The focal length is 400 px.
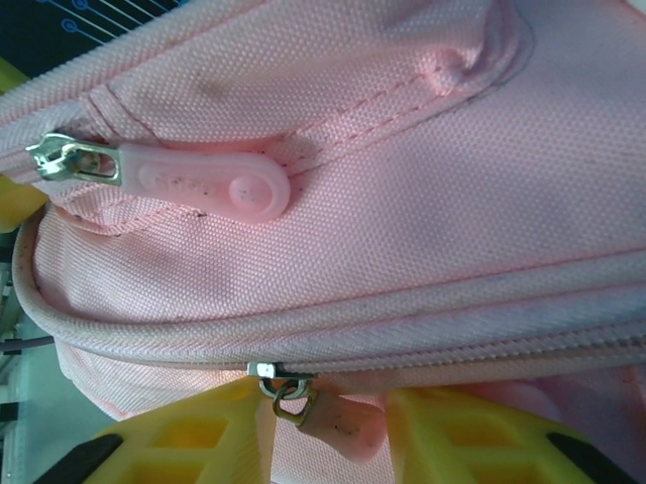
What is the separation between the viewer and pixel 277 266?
0.074 metres

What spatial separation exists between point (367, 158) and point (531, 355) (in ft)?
0.142

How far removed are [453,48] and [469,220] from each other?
0.030 m

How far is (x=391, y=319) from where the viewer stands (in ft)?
0.222

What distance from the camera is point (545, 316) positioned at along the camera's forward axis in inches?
2.36

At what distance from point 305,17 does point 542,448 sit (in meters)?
0.076

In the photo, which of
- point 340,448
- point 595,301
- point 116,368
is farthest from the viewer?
point 116,368

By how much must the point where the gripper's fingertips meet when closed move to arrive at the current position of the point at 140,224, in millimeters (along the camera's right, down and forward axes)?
(-45, -40, 0)

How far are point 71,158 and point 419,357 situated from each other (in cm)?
7.6

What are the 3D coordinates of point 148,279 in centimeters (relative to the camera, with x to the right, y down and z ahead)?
(-3.9, 0.7, 8.7)

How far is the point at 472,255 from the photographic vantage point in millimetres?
64

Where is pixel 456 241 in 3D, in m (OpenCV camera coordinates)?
(0.022, -0.001, 0.064)

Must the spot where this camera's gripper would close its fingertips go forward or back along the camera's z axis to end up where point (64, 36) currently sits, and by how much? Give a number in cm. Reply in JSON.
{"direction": "forward", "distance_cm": 44.0}

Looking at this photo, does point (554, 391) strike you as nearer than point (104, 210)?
Yes

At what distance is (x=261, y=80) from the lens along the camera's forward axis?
70mm

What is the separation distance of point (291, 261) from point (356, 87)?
3.3cm

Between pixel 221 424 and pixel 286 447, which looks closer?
pixel 221 424

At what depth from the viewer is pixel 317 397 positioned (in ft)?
0.262

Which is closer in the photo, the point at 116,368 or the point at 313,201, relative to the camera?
the point at 313,201

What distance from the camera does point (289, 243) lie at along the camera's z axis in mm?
74

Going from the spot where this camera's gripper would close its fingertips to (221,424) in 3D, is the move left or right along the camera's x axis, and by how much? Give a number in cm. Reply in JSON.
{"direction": "left", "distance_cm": 2.0}

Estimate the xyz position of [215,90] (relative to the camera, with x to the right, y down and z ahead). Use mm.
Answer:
(-19, -27, 69)

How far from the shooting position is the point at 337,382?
7.8 cm

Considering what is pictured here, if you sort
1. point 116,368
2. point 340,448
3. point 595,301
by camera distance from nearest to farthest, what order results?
point 595,301, point 340,448, point 116,368

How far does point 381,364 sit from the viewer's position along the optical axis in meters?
0.069

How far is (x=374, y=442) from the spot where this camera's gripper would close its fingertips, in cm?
1.6

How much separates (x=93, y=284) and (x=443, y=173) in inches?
3.26
